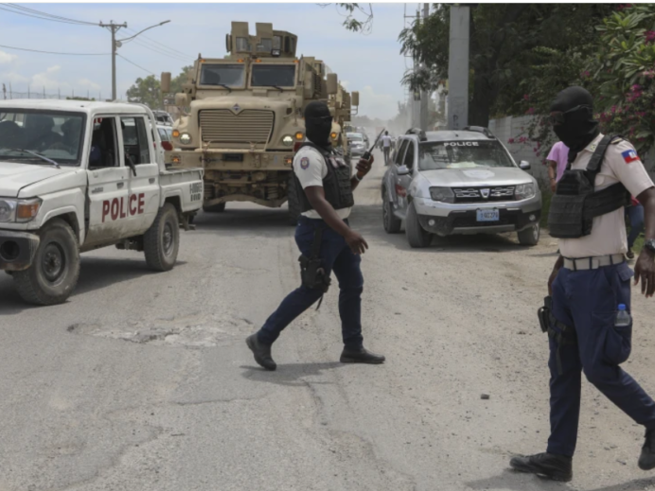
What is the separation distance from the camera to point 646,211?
4.18 meters

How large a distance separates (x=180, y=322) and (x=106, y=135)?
9.15 ft

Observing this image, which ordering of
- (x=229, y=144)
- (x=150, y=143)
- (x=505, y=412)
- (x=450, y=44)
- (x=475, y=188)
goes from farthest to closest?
(x=450, y=44) > (x=229, y=144) > (x=475, y=188) > (x=150, y=143) > (x=505, y=412)

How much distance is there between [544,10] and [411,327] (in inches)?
638

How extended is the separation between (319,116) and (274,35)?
1253 centimetres

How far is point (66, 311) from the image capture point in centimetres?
835

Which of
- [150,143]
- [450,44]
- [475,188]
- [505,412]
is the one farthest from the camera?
[450,44]

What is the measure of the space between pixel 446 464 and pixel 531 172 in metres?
19.3

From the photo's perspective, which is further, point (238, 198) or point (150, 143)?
point (238, 198)

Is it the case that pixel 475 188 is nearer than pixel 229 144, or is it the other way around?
pixel 475 188

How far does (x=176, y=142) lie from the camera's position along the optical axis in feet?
53.1

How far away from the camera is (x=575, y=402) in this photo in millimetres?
4495

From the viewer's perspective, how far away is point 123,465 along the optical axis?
4516 millimetres

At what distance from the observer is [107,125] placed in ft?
32.2

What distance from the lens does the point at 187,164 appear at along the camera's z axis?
15988 mm

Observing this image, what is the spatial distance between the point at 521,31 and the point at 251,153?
954 cm

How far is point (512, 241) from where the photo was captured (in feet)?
46.9

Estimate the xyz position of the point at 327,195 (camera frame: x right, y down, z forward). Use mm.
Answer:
(-4, -342, 6349)

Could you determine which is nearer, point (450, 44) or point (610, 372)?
point (610, 372)

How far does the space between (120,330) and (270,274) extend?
335 cm

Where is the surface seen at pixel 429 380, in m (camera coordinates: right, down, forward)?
(0.67, 0.90, 6.22)

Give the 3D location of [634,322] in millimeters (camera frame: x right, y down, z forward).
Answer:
(2629, 657, 8116)

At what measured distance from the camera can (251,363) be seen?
6637mm
